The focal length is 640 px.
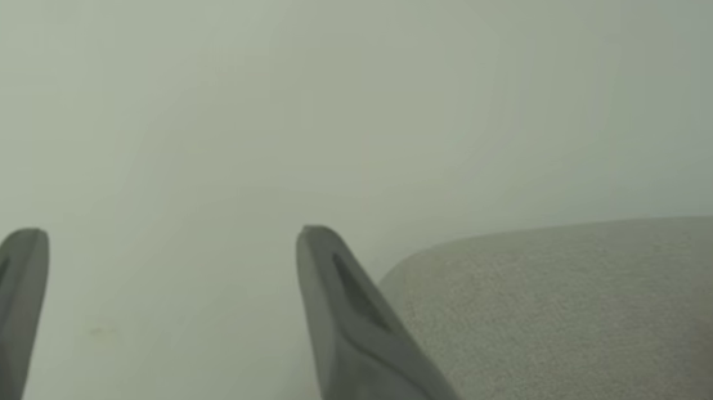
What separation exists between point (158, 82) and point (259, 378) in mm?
320

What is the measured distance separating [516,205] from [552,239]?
3.30 inches

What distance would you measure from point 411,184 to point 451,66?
0.103 m

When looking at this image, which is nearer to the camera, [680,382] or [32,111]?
[680,382]

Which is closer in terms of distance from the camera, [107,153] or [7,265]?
[7,265]

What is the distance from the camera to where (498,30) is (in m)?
0.536

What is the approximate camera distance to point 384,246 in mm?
599

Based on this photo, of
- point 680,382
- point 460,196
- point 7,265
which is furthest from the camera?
point 460,196

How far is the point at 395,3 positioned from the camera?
516 mm

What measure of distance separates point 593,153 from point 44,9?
0.469 metres

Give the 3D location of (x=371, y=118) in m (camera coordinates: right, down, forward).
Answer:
(0.010, -0.067, 0.550)

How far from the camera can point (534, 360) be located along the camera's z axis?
379mm

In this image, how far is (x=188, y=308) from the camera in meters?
0.602

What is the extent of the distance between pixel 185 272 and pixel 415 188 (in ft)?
0.731

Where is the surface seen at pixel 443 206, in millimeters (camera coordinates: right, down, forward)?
(72, 6, 590)

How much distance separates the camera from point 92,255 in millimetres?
567

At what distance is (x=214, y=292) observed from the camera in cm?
59.8

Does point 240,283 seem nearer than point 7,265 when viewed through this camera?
No

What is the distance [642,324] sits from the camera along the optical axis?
0.396m

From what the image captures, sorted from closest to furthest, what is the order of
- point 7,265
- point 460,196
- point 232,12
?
point 7,265 < point 232,12 < point 460,196

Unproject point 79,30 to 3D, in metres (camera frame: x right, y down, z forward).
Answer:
(-0.224, -0.141, 0.488)

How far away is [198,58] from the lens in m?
0.511

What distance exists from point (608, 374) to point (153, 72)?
0.385 m
